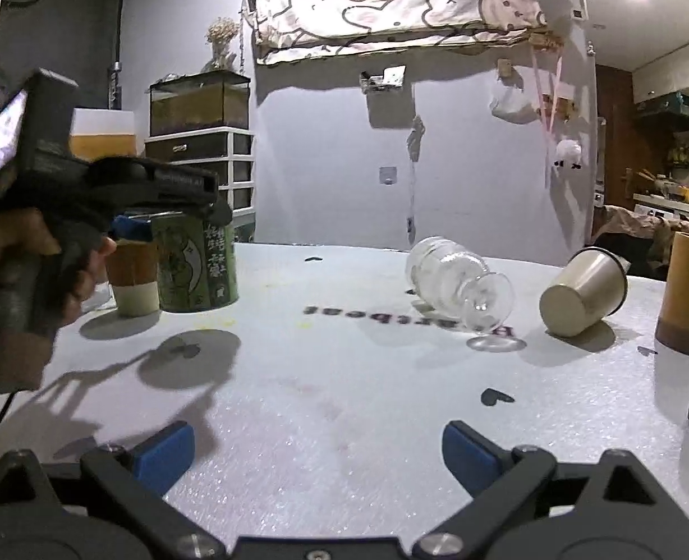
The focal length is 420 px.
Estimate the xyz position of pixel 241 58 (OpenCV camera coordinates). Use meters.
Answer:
(-0.353, -0.803, 1.316)

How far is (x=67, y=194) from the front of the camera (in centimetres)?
17.9

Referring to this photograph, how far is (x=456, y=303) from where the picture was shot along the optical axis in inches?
15.57

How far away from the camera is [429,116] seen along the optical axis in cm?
122.2

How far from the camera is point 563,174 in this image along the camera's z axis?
1142 millimetres

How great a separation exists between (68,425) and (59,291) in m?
0.098

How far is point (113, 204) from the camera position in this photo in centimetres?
21.8

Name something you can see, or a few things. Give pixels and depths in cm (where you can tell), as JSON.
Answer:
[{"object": "table", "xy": [313, 382], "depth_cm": 29.2}, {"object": "beige cup", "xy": [582, 292], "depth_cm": 35.2}, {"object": "clear stemmed glass", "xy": [459, 284]}]

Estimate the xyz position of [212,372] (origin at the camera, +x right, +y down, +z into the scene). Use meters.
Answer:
(-0.101, 0.070, 0.302)

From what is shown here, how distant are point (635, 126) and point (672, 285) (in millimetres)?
3301

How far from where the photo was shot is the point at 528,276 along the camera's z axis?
599mm

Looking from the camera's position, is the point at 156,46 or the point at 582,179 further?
the point at 156,46

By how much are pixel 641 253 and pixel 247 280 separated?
1204 millimetres

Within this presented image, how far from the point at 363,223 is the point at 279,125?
1.457 ft

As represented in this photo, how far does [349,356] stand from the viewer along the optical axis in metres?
0.334

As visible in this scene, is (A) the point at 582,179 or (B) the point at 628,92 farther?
(B) the point at 628,92

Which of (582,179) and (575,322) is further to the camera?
(582,179)

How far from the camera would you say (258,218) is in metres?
1.459
